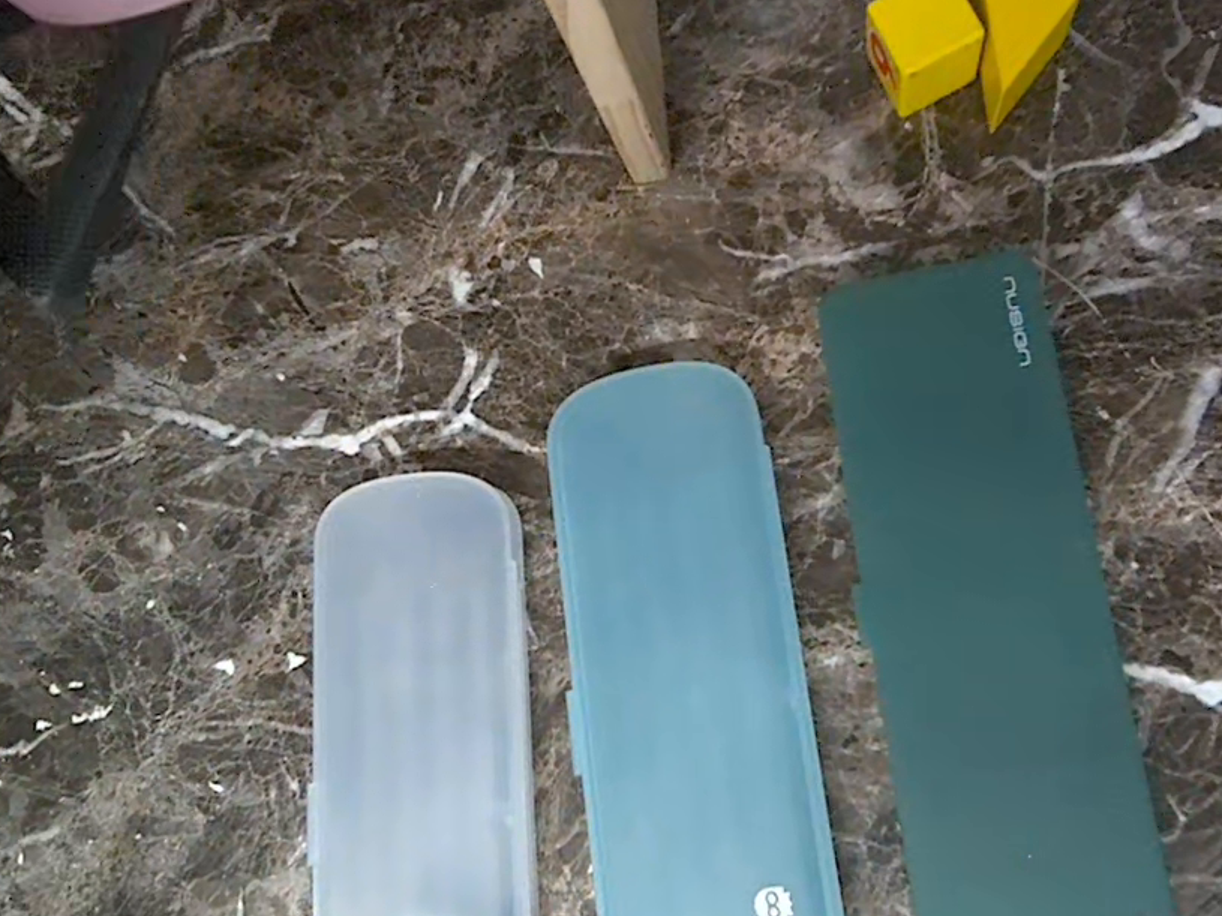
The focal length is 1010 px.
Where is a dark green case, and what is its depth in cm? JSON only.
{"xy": [979, 598], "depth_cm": 30.2}
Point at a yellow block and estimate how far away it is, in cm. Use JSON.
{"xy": [919, 24], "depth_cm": 33.5}
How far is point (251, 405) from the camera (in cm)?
39.9
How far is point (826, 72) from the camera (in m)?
0.370
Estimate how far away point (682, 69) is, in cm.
38.4
